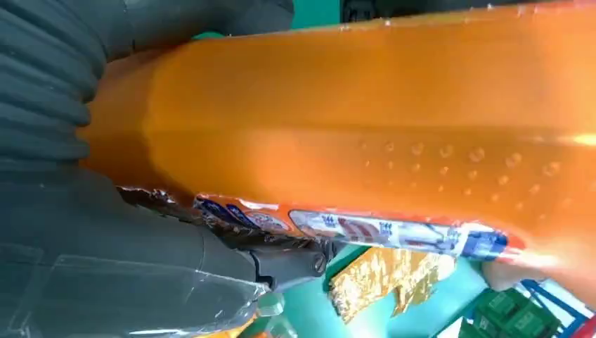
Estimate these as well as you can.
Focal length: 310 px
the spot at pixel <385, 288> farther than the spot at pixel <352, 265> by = 6.5 cm
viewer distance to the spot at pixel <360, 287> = 42.7 cm
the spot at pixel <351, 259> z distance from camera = 40.4 cm
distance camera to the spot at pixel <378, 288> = 45.3 cm
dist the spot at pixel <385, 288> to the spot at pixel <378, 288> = 1.9 cm
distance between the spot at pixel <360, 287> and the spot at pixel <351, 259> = 5.4 cm
